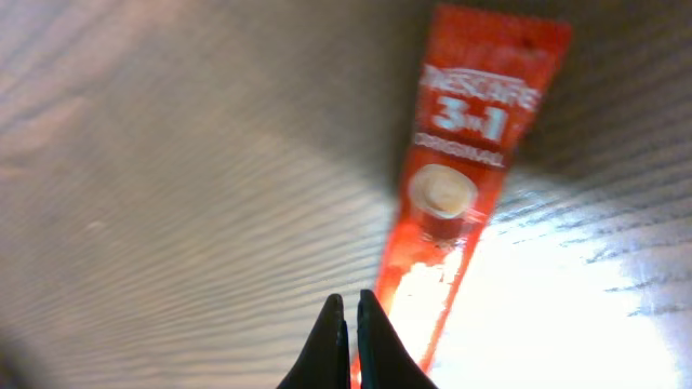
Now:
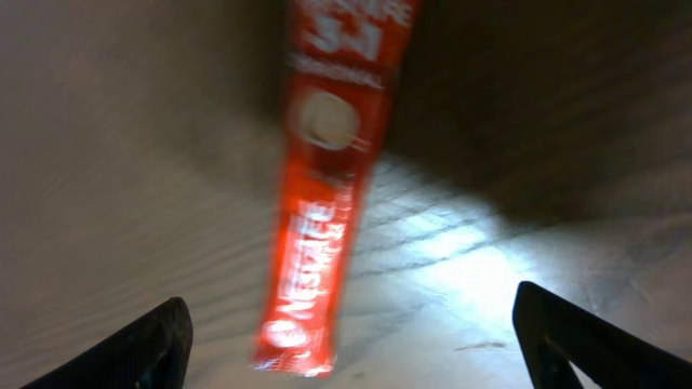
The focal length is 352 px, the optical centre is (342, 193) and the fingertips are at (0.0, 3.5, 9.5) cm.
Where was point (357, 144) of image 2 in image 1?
[470, 214]
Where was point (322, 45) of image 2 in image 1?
[446, 124]
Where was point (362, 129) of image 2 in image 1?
[477, 200]
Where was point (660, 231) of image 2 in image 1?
out of view
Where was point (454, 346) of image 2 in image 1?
out of view
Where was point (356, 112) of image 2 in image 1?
[472, 186]
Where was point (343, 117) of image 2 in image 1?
[458, 189]
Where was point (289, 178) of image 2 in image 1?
[400, 238]
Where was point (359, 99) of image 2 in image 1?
[476, 174]
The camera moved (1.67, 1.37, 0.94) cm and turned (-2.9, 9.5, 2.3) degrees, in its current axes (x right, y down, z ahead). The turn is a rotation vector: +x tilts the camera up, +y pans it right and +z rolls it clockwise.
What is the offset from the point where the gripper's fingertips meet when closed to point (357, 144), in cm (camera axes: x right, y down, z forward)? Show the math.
Match in image 1: (470, 214)
Lens distortion: small
Without the rotation = (470, 214) rotated by (2.9, -9.5, -2.3) degrees = (407, 192)
Shift in x = 407 - 357 = 50 px
Pixels from centre = 407 - 342 = 65 px
Depth = (focal length × move right - pixels from centre × move ahead) / shift = (352 × 1.67 - 65 × 0.94) / 50 = (587.84 - 61.1) / 50 = 526.74 / 50 = 10.5 cm
Right of the camera = (x - centre x) × depth / focal length = (357 - 342) × 10.5 / 352 = 0.4 cm
Down from the camera = (y - centre y) × depth / focal length = (144 - 193) × 10.5 / 352 = -1.5 cm
Offset = (right, down, depth) - fingertips = (0.4, -1.5, 10.5) - (0.0, 3.5, 9.5) = (0.4, -5.0, 1.0) cm
Would closing now pinch that exact spot? no
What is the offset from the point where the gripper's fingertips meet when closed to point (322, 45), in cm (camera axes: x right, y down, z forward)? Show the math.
Match in image 1: (446, 124)
Lens distortion: small
Without the rotation = (446, 124) rotated by (2.9, -9.5, -2.3) degrees = (383, 105)
Shift in x = 383 - 322 = 61 px
Pixels from centre = 383 - 342 = 41 px
Depth = (focal length × move right - pixels from centre × move ahead) / shift = (352 × 1.67 - 41 × 0.94) / 61 = (587.84 - 38.54) / 61 = 549.3 / 61 = 9.0 cm
Right of the camera = (x - centre x) × depth / focal length = (322 - 342) × 9.0 / 352 = -0.5 cm
Down from the camera = (y - centre y) × depth / focal length = (45 - 193) × 9.0 / 352 = -3.8 cm
Offset = (right, down, depth) - fingertips = (-0.5, -3.8, 9.0) - (0.0, 3.5, 9.5) = (-0.5, -7.3, -0.5) cm
Would closing now pinch that exact spot? no
